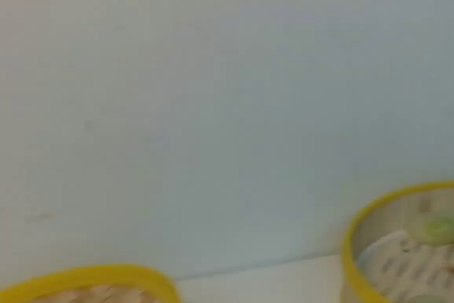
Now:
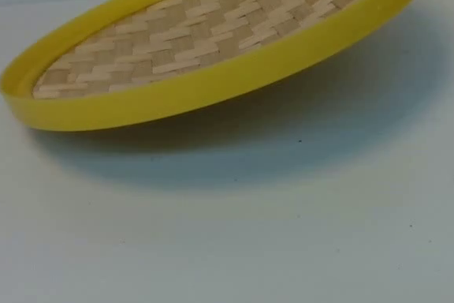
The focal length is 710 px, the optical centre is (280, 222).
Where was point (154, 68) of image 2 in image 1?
out of view
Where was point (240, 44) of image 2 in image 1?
out of view
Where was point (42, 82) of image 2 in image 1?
out of view
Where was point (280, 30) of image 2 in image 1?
out of view
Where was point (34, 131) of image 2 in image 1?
out of view
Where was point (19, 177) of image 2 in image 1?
out of view
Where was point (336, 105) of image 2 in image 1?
out of view
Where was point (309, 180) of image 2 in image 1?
out of view
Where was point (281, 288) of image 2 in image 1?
out of view
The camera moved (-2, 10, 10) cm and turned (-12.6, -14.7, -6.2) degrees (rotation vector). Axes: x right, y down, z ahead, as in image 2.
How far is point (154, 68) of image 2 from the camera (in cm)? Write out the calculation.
Same point in image 1: out of view, so can't triangulate
Depth ≈ 45.0 cm
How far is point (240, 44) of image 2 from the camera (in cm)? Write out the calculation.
Same point in image 1: out of view, so can't triangulate
Depth ≈ 44.9 cm
